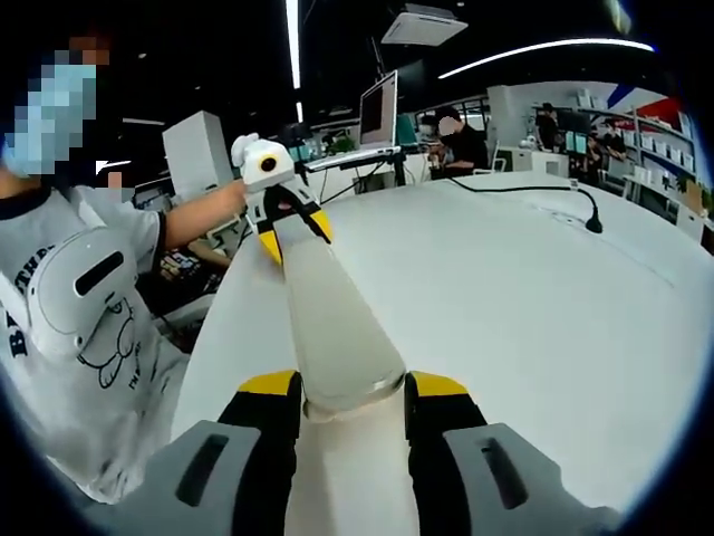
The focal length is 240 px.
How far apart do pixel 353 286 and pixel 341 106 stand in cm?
570.4

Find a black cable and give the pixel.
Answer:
[524,189]

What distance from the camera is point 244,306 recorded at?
247 millimetres

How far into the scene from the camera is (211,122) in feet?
11.165

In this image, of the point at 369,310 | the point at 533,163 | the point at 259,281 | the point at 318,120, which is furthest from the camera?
the point at 318,120

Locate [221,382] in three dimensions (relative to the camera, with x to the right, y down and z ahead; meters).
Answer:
(-0.106, 0.093, 0.152)

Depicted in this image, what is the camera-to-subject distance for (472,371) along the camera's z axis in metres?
0.128

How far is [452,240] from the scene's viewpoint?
298mm

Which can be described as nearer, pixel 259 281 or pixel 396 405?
pixel 396 405

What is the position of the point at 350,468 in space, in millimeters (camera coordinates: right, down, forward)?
(-1, 104, 89)

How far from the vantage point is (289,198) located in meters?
0.330

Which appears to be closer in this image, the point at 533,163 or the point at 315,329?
the point at 315,329

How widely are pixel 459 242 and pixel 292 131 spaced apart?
4.258m

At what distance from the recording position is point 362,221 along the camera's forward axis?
43.5 centimetres

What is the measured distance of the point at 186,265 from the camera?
0.691 metres

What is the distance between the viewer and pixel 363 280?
252mm

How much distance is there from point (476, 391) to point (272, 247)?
0.848ft

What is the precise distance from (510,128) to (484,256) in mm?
5263
